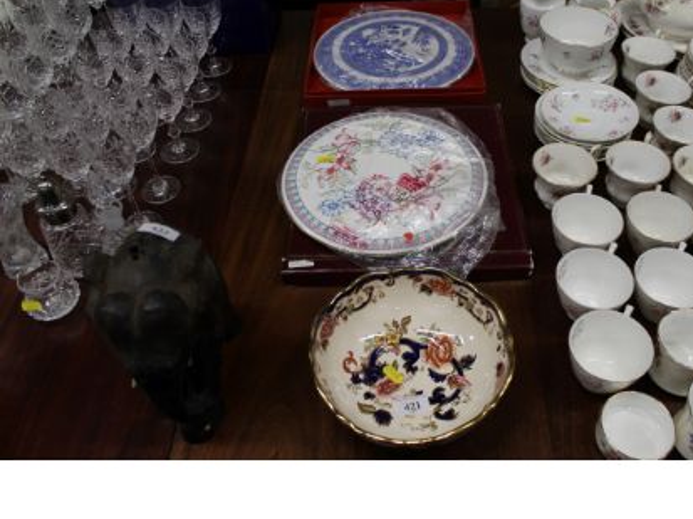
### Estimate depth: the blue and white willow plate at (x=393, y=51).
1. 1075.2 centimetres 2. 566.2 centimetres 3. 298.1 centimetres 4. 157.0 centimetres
4

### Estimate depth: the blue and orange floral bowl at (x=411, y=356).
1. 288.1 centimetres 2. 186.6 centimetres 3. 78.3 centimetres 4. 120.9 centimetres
4

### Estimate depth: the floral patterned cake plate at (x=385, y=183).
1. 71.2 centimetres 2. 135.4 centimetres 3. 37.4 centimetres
2

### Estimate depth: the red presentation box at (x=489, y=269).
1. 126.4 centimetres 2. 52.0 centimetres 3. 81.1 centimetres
1

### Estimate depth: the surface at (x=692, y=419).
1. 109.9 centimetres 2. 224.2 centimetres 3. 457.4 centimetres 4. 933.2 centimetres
1

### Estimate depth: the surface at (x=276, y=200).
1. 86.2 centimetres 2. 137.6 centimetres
2

